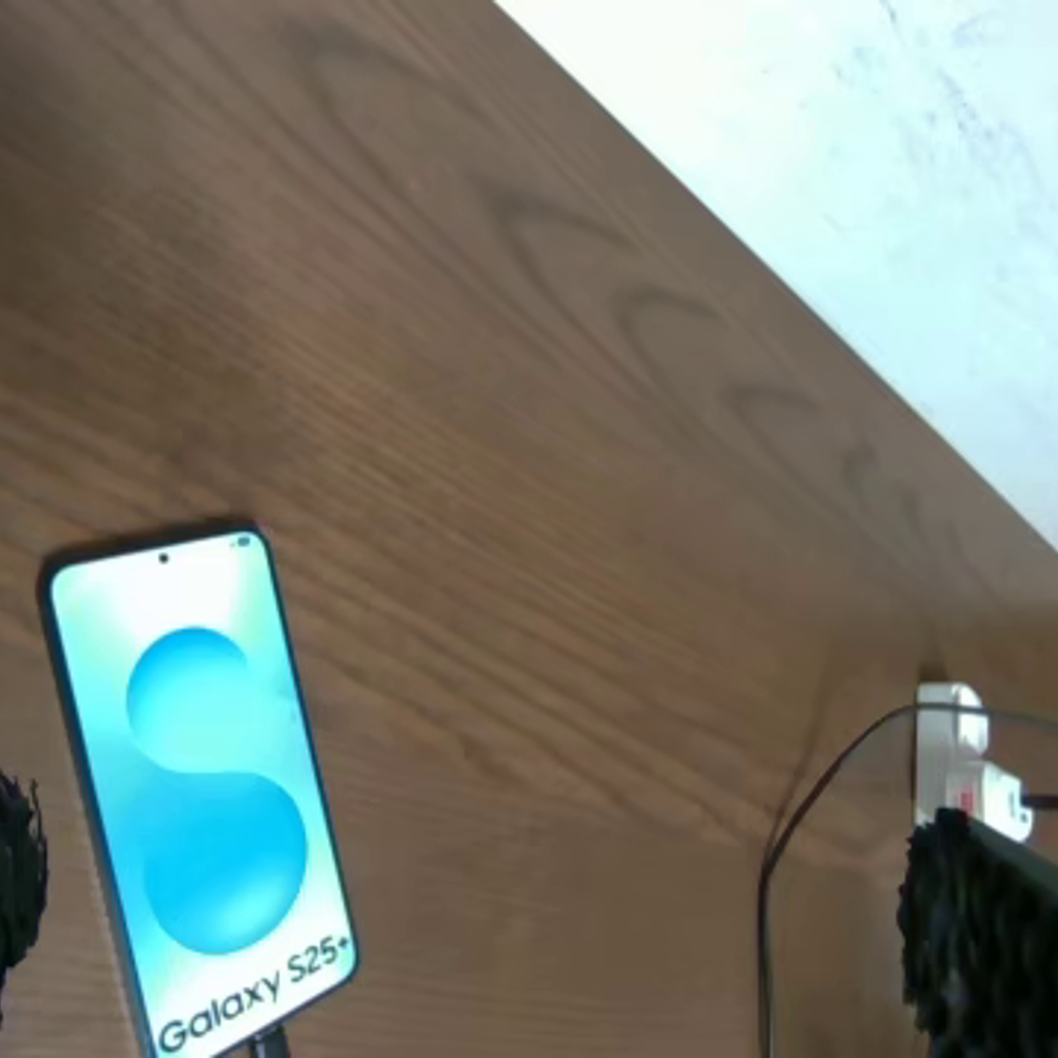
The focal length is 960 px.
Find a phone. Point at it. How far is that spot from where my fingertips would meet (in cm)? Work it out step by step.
Where the fingertips would meet: pixel (462, 868), depth: about 9.5 cm
Phone: pixel (160, 603), depth: about 29.4 cm
Forward = object depth - fingertip depth = 29.4 - 9.5 = 19.9 cm
Right of the fingertips: about -9.5 cm
Down from the fingertips: about -1.1 cm
Straight-line distance = sqrt(forward^2 + right^2 + down^2) = sqrt(19.9^2 + (-9.5)^2 + (-1.1)^2) = 22.1 cm
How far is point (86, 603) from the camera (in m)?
0.280
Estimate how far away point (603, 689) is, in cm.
44.1
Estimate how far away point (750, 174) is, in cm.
53.7
